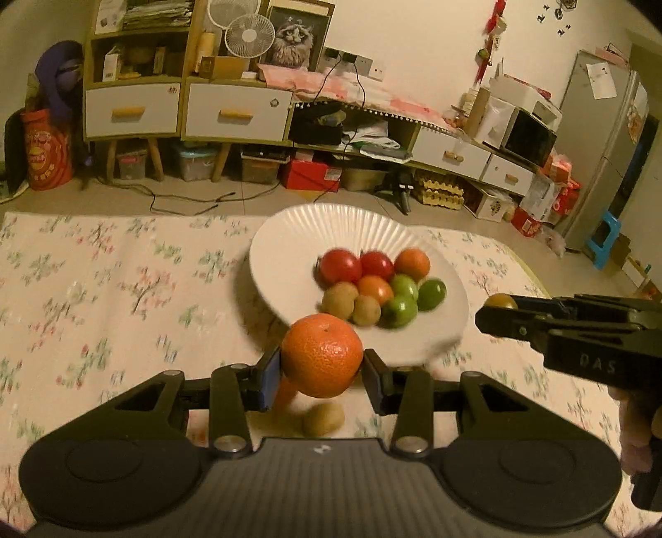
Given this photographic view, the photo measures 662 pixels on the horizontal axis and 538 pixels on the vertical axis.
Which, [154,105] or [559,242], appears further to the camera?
[559,242]

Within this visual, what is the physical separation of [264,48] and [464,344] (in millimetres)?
1142

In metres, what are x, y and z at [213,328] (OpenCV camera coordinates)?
(-0.085, 0.035, 0.230)

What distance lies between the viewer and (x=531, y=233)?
61.98 inches

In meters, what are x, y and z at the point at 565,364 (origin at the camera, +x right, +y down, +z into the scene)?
(0.114, 0.038, 0.107)

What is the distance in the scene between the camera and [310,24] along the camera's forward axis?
0.921m

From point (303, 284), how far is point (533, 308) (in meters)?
0.190

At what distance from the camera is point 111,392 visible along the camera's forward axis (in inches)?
6.48

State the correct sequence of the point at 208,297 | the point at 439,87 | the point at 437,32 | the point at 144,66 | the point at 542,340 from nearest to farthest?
the point at 542,340
the point at 208,297
the point at 144,66
the point at 437,32
the point at 439,87

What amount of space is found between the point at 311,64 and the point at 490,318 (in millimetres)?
1301

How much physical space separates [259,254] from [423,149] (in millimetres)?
1195

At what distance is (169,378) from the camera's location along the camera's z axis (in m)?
0.089

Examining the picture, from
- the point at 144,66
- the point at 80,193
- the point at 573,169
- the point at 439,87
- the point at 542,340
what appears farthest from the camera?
the point at 573,169

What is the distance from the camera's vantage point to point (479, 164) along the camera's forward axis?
4.278 feet

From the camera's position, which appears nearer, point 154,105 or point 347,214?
point 347,214

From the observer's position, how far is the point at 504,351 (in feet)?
0.929

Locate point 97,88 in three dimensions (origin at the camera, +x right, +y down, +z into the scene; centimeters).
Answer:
(-74.9, -65.0, 65.9)

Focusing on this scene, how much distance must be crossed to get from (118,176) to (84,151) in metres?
0.190

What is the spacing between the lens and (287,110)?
37.57 inches

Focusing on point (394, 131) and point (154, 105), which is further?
point (394, 131)

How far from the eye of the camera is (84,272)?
0.748ft

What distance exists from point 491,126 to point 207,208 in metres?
1.337

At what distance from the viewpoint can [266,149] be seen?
107.6cm
